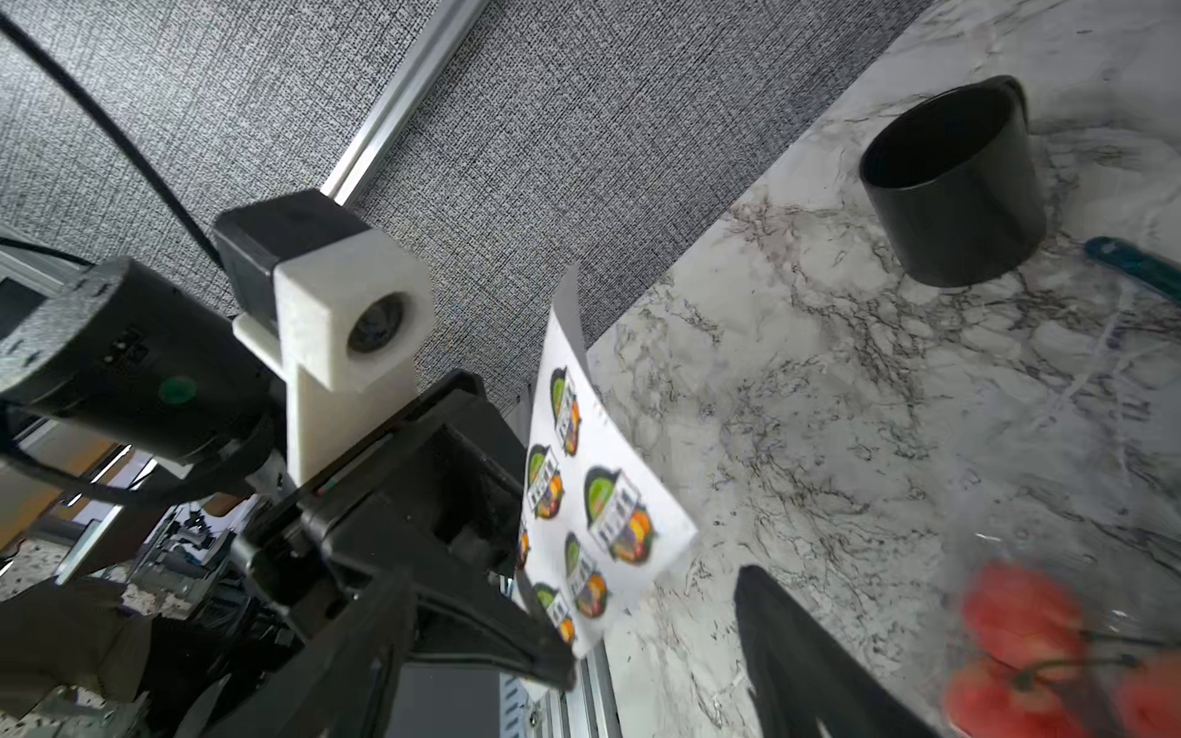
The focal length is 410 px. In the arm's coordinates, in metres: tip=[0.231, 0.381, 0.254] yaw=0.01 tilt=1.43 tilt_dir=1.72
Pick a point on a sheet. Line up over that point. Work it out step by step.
Sheet: at (594, 511)
Going straight down, the gripper lands at: (591, 600)
Gap right in the image ≈ 0.014 m
Gap up in the image ≈ 0.009 m
Image right, in the arm's axes = (cos(yaw), sin(yaw)) = (cos(0.01), sin(0.01)) = (1.000, 0.010)
Image up, in the arm's axes = (-sin(yaw), cos(yaw)) = (-0.010, 1.000)
Move = gap right * image right + gap up * image up = 0.014 * (1.000, 0.010) + 0.009 * (-0.010, 1.000) = (0.014, 0.009) m
Target = tip + move = (0.231, 0.381) + (0.014, 0.009) = (0.245, 0.390) m
Length of the move = sqrt(0.014^2 + 0.009^2) = 0.017 m
Already lined up (within 0.02 m)? 0.017 < 0.02, so yes
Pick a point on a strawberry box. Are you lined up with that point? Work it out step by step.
Strawberry box: at (1023, 632)
Going straight down, the gripper lands at: (591, 600)
Gap right in the image ≈ 0.072 m
Gap up in the image ≈ 0.030 m (as if seen from straight overhead; perspective puts the point's pixel below the landing spot)
Image right, in the arm's axes = (cos(yaw), sin(yaw)) = (cos(0.01), sin(0.01)) = (1.000, 0.010)
Image up, in the arm's axes = (-sin(yaw), cos(yaw)) = (-0.010, 1.000)
Move = gap right * image right + gap up * image up = 0.072 * (1.000, 0.010) + 0.030 * (-0.010, 1.000) = (0.072, 0.031) m
Target = tip + move = (0.231, 0.381) + (0.072, 0.031) = (0.303, 0.412) m
Length of the move = sqrt(0.072^2 + 0.031^2) = 0.078 m
Lined up (within 0.02 m)? 0.078 >= 0.02, so no
